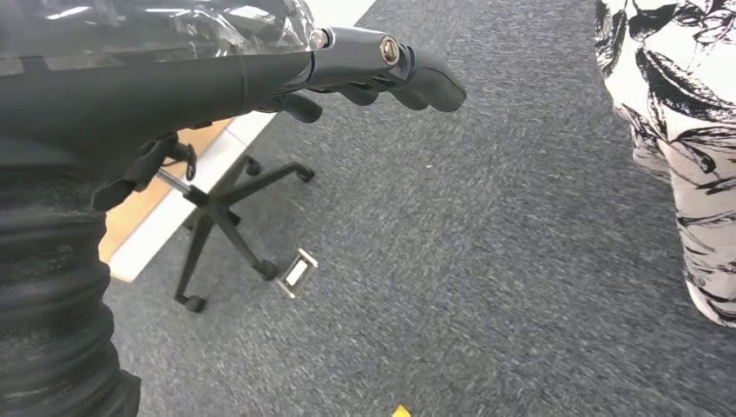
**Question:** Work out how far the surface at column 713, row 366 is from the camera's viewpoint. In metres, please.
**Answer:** Roughly 0.425 metres.

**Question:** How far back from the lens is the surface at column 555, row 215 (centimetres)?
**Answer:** Its depth is about 60.2 centimetres.

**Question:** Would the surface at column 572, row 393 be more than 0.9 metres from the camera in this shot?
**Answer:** Nope.

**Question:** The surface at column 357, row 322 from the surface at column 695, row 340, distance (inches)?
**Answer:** Looks like 19.8 inches.

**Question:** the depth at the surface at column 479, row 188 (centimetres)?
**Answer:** About 69.8 centimetres.

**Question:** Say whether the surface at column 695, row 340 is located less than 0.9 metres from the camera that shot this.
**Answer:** Yep.

